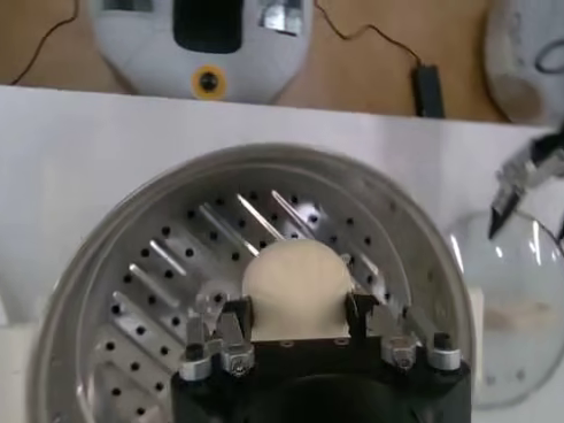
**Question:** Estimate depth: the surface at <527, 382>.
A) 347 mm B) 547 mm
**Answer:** B)

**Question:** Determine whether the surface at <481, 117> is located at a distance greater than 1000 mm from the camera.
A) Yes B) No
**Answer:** A)

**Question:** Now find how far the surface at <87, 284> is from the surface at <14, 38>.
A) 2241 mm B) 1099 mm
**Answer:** B)

